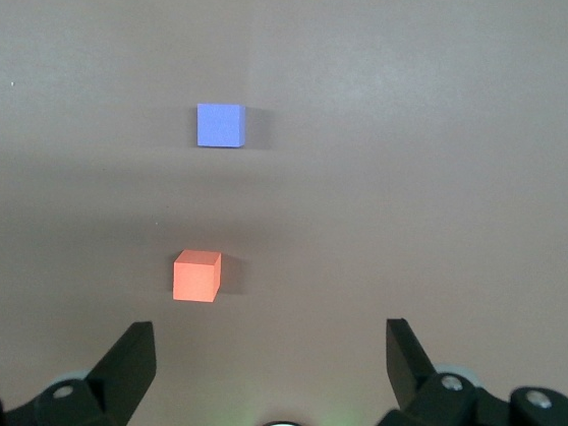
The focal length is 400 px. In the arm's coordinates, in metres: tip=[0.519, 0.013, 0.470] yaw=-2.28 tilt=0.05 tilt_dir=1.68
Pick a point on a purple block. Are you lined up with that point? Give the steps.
Purple block: pixel (221, 126)
Spot straight below the gripper: (297, 176)
Offset right in the picture ≈ -0.105 m
Offset up in the picture ≈ 0.080 m
Picture right, in the arm's axes = (cos(yaw), sin(yaw)) = (cos(-2.28), sin(-2.28)) = (-0.651, -0.759)
Picture up, in the arm's axes = (-sin(yaw), cos(yaw)) = (0.759, -0.651)
Move = offset right × picture right + offset up × picture up = -0.105 × (-0.651, -0.759) + 0.080 × (0.759, -0.651) = (0.129, 0.028) m
New position = tip + move = (0.519, 0.013) + (0.129, 0.028) = (0.648, 0.041) m
Distance to move = √(0.129² + 0.028²) = 0.132 m
Lined up (within 0.02 m)? 0.132 ≥ 0.02, so no
